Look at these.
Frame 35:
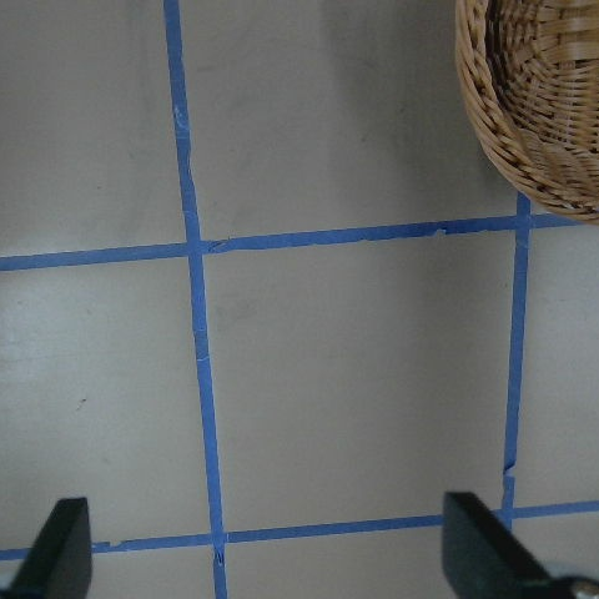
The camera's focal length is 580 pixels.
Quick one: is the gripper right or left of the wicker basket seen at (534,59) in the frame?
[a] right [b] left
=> [b]
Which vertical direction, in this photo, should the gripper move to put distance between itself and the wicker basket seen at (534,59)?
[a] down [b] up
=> [a]
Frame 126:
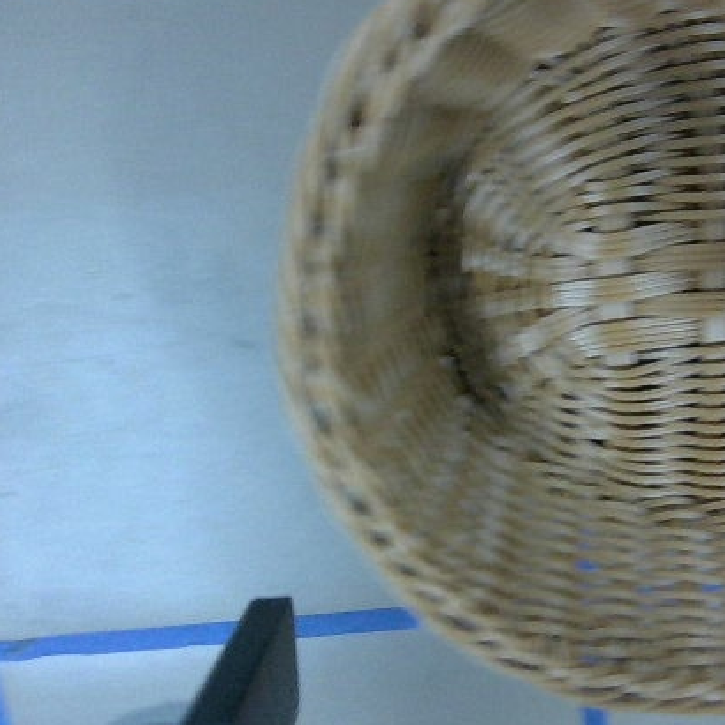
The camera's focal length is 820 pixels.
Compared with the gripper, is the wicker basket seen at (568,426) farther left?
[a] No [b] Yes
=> [a]
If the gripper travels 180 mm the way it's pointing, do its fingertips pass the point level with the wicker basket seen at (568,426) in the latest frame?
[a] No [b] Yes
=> [b]
